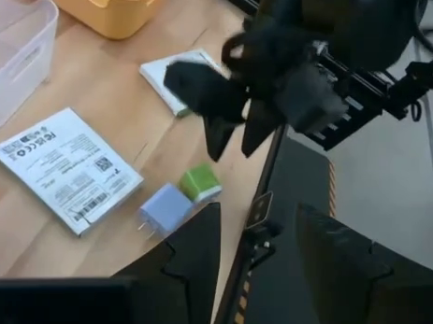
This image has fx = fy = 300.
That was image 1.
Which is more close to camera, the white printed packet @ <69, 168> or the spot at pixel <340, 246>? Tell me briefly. That would be the spot at pixel <340, 246>.
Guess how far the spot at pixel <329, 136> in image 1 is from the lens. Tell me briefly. Maybe 0.769 meters.
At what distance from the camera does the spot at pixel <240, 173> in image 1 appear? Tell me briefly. 0.414 meters, roughly.
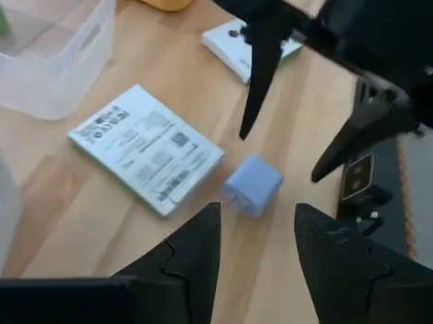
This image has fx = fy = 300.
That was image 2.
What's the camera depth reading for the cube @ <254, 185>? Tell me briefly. Approximately 0.270 meters.
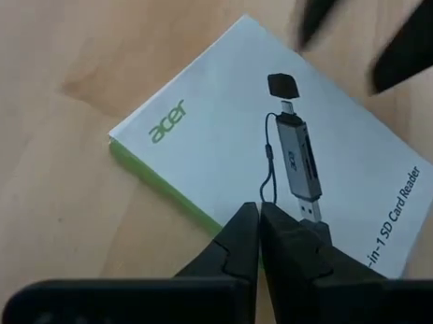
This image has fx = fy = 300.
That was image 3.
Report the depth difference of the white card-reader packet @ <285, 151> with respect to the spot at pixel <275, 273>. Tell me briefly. Just about 0.048 meters.
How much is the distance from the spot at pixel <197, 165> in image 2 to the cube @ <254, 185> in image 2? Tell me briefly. roughly 0.054 meters
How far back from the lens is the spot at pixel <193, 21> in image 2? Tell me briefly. Roughly 0.404 meters.
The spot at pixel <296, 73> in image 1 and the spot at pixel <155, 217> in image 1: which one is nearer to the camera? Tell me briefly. Going with the spot at pixel <296, 73> in image 1.
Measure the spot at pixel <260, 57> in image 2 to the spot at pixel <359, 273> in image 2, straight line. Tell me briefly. About 0.159 meters apart.
